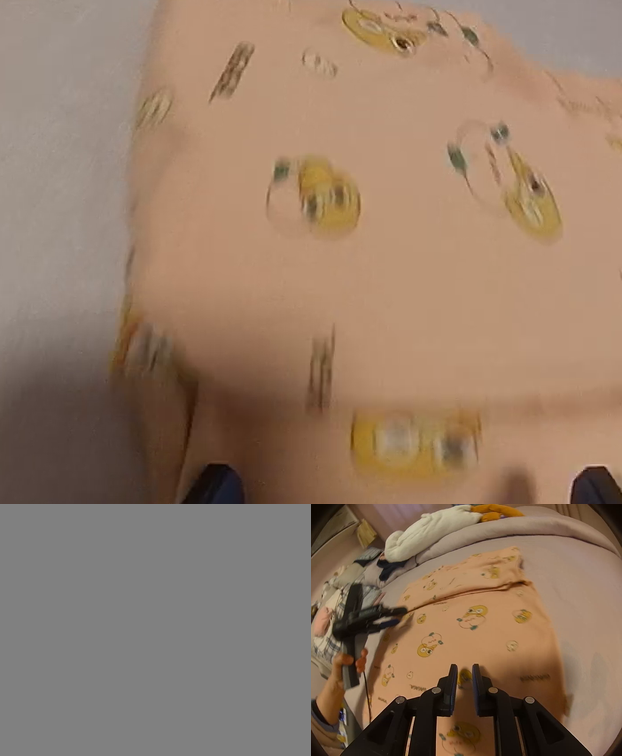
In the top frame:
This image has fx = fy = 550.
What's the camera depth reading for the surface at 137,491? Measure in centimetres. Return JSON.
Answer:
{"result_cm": 13.2}
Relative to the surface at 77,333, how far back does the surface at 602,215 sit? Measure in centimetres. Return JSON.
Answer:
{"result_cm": 8.1}
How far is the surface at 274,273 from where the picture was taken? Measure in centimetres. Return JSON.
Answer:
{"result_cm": 17.0}
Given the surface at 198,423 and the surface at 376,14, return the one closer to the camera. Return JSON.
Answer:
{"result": "surface at 198,423"}
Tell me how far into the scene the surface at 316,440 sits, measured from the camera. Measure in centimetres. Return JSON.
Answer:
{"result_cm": 14.6}
